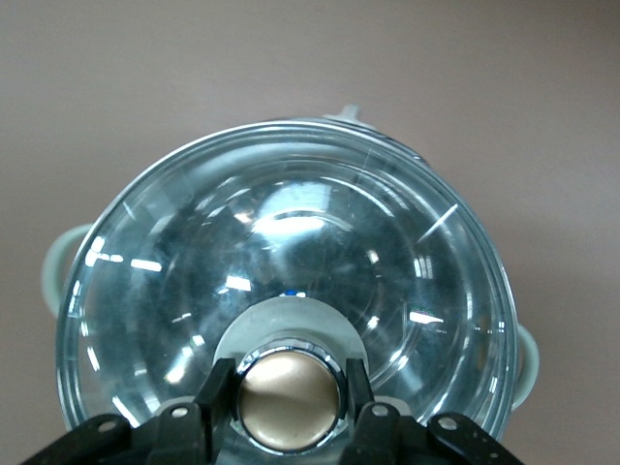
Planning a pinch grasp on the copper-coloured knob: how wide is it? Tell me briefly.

1.5 inches wide.

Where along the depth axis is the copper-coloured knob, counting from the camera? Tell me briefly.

Roughly 5.6 inches from the viewpoint.

